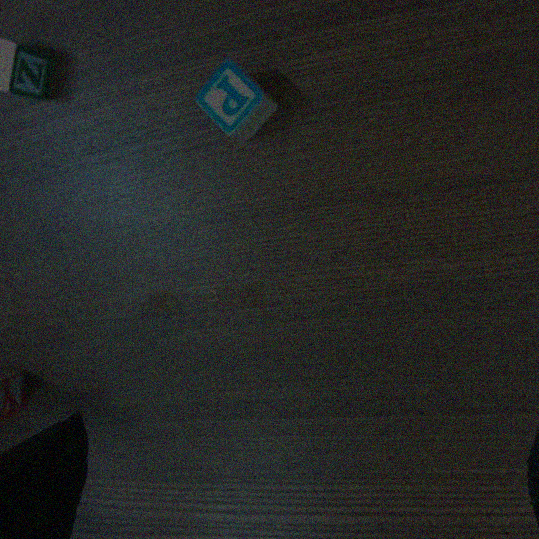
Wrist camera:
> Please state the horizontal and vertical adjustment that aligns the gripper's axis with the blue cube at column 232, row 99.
left: 4.3 centimeters, up: 4.5 centimeters
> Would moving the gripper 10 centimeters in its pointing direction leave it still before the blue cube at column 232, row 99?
yes
